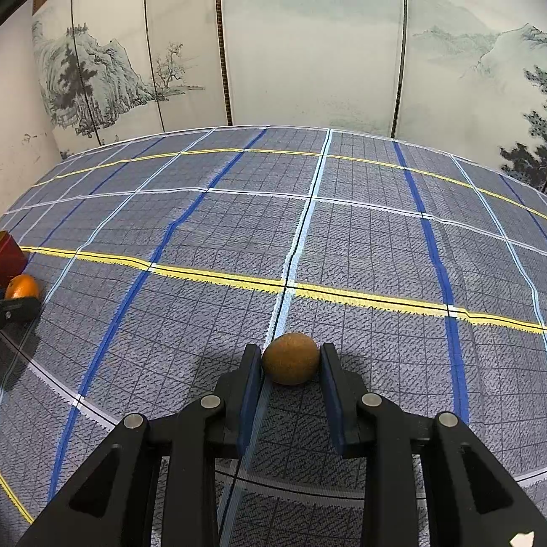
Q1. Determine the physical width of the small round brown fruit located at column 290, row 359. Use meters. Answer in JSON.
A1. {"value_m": 0.025}

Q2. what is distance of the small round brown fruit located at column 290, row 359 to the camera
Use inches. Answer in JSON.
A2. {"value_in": 4.1}

